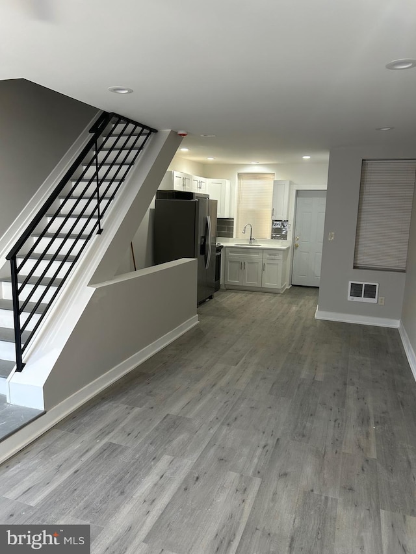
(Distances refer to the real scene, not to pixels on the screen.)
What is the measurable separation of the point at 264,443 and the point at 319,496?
528 millimetres

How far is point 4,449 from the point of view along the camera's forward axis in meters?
2.33

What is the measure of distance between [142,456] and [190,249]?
3818 millimetres

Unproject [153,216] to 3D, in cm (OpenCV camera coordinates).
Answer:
(-84, -93, 603)

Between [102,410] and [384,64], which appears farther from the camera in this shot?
[102,410]

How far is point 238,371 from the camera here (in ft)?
12.2

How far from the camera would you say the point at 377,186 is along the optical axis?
519cm

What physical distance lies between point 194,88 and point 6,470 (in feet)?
8.83

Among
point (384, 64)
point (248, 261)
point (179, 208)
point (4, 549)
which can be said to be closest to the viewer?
point (4, 549)

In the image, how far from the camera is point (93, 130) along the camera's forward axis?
11.8 ft

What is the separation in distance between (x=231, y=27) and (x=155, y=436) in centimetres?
240

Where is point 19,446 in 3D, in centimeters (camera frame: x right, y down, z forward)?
(-116, 104, 242)

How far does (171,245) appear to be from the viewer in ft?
19.6

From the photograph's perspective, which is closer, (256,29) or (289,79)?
(256,29)

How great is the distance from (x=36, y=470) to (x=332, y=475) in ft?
5.57

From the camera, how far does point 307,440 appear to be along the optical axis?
263 cm

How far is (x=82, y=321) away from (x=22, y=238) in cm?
75

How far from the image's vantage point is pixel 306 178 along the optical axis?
747 cm

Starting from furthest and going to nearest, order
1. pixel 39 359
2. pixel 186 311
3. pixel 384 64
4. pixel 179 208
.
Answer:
1. pixel 179 208
2. pixel 186 311
3. pixel 39 359
4. pixel 384 64

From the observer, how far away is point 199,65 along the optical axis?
2.34 m

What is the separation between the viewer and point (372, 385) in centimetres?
351

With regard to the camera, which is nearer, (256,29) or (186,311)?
(256,29)

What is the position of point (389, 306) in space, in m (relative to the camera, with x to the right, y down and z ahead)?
(2.44, 0.40, 5.30)
